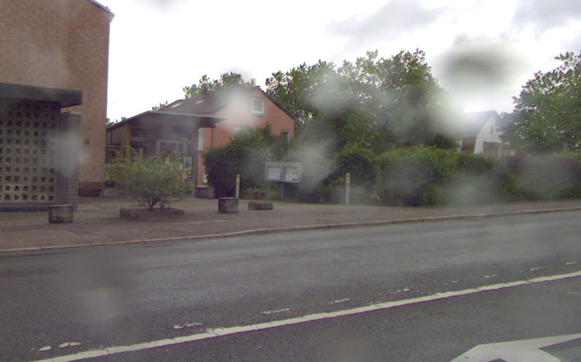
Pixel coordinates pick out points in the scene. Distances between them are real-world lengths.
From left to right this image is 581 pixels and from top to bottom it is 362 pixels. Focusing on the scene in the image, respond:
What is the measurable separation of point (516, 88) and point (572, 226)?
49926mm

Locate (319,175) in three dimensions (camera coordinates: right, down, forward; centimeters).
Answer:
(119, -24, 2649)

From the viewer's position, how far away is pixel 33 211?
16.3 meters

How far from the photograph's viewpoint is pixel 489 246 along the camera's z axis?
425 inches

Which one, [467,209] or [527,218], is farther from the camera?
[467,209]

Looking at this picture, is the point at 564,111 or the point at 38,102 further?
the point at 564,111

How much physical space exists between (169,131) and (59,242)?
19.5m

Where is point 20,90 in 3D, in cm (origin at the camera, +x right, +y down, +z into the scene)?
(-862, -276, 1780)

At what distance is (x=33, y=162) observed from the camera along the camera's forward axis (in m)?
19.3

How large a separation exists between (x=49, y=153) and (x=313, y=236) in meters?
11.8

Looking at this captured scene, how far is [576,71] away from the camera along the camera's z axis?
2173 inches

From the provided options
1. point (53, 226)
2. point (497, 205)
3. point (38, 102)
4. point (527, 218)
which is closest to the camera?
point (53, 226)

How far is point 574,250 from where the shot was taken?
34.2 feet

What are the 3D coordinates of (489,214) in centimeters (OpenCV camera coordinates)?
(572, 91, 1868)

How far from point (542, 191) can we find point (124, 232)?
20.9 meters

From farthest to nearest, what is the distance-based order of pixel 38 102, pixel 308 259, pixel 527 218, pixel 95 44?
pixel 95 44, pixel 38 102, pixel 527 218, pixel 308 259

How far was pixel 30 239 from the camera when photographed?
11.0 meters

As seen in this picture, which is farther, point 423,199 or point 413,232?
point 423,199

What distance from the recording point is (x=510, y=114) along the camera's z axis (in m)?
64.7

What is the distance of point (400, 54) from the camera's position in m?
69.1

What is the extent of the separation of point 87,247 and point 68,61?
18424mm

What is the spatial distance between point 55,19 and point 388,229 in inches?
665

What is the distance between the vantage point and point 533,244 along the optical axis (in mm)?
11155
